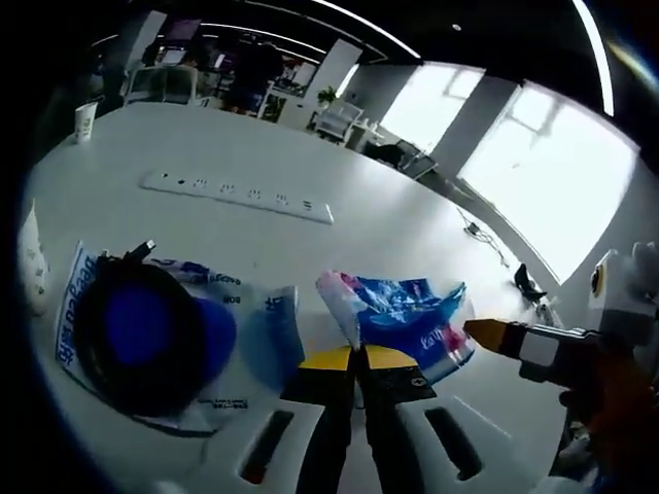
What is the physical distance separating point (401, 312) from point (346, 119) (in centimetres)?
308.2

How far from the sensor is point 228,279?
16.0 centimetres

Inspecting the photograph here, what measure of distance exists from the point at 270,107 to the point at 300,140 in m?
2.460

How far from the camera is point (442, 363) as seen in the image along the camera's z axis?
134mm

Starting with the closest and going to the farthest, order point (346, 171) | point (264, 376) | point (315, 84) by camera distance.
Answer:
point (264, 376) < point (346, 171) < point (315, 84)

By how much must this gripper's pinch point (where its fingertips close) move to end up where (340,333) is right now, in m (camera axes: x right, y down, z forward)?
(-0.007, 0.022, 0.064)

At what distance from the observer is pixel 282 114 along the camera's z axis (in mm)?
2282

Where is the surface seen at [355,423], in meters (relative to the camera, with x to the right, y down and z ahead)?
(0.004, 0.128, 0.128)

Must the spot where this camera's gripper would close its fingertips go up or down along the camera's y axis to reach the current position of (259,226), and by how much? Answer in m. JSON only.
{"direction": "up", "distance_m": 0.082}

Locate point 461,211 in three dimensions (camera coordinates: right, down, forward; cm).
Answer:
(64.6, -24.7, 114.1)

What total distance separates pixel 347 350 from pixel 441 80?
412.7 cm

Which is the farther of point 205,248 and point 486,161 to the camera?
point 486,161

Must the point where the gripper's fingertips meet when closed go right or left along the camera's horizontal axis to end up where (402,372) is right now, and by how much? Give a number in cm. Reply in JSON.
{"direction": "right", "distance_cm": 2.4}

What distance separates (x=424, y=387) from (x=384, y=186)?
61.5cm

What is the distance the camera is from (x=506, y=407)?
19.5cm

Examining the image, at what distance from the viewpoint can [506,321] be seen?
0.443 feet

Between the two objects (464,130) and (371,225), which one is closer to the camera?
(371,225)

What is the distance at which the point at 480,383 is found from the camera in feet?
0.706

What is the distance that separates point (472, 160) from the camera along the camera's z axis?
83.44 inches

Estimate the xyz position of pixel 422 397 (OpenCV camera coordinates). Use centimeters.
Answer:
(2.6, 5.1, 6.3)

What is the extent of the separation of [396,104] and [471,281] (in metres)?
4.136

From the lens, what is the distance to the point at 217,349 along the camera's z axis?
0.115m

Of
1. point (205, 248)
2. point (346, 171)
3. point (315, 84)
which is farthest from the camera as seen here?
point (315, 84)

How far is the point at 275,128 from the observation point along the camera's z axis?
0.606 meters

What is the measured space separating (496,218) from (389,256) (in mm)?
2090

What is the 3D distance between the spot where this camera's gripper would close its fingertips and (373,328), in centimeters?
1.7
